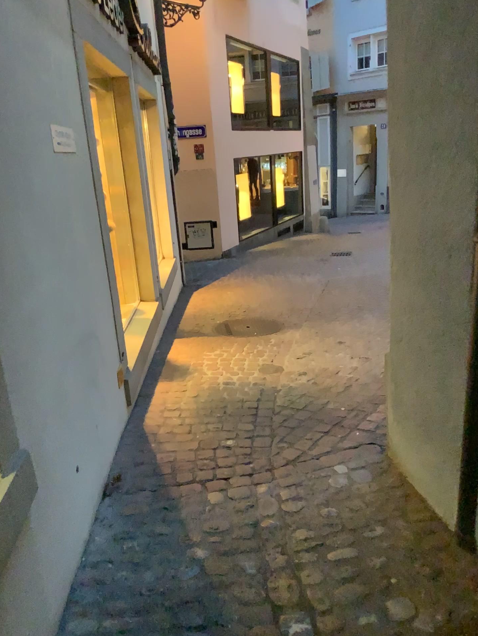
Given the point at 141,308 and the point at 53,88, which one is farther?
the point at 141,308

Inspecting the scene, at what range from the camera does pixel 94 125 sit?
3.48 meters

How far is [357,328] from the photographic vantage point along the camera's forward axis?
15.6 feet

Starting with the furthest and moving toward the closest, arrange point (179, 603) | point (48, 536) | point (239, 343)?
1. point (239, 343)
2. point (179, 603)
3. point (48, 536)

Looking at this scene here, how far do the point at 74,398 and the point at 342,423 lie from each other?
1534 mm

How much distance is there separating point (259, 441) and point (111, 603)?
1.29 metres

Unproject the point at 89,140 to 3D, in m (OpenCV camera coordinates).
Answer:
(-0.79, -0.94, 2.80)

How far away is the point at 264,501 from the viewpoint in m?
2.35

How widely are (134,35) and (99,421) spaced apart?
366 cm

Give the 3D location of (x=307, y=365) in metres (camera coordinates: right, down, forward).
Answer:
(0.51, 0.36, 3.98)

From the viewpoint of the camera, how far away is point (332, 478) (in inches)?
97.1

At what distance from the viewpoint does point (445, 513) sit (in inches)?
80.0

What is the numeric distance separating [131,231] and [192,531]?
9.83 feet

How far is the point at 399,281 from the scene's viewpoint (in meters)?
2.25

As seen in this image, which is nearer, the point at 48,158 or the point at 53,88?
the point at 48,158

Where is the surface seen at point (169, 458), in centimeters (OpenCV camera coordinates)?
(-36, 73, 278)

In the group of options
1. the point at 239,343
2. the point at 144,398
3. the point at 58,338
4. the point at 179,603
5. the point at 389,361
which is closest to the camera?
the point at 179,603

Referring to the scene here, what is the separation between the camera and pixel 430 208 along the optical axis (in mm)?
1880

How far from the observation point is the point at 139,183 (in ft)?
15.4

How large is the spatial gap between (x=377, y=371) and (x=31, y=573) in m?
2.65

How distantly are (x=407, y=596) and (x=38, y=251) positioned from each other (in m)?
1.67

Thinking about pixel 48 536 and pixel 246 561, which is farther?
pixel 246 561

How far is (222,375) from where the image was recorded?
3937 millimetres
